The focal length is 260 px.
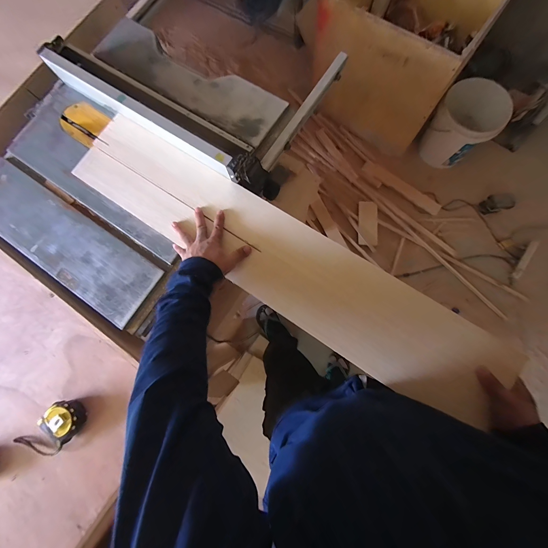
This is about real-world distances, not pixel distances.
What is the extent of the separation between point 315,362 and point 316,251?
636mm

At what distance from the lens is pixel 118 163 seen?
621 mm

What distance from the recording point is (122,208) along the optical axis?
605 mm

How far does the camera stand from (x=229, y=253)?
544mm

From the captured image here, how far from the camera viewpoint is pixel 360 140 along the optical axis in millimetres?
1470

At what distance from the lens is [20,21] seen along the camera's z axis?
731mm

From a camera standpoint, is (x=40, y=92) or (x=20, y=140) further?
(x=40, y=92)

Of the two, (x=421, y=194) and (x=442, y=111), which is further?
(x=421, y=194)

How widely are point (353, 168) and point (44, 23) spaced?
4.250 feet

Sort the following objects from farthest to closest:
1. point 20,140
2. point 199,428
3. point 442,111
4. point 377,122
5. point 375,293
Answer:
point 377,122, point 442,111, point 20,140, point 375,293, point 199,428

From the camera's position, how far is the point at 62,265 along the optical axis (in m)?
0.60

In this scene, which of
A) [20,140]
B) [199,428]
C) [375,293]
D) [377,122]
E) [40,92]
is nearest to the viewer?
[199,428]

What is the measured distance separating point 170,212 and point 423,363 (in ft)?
1.97

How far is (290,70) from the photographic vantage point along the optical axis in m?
1.64

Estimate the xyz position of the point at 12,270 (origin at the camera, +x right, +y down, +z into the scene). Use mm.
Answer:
(-596, -9, 602)

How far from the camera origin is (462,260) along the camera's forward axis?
1298mm

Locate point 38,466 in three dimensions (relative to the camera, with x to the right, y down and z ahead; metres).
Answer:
(-0.462, 0.378, 0.518)

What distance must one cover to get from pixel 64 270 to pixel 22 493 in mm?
440

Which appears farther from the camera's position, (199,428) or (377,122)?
(377,122)

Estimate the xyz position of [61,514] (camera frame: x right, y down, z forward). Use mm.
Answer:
(-398, 452, 496)

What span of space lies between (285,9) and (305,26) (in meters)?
0.40

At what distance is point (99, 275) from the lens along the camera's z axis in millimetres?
597

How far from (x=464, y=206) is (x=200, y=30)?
6.059 feet
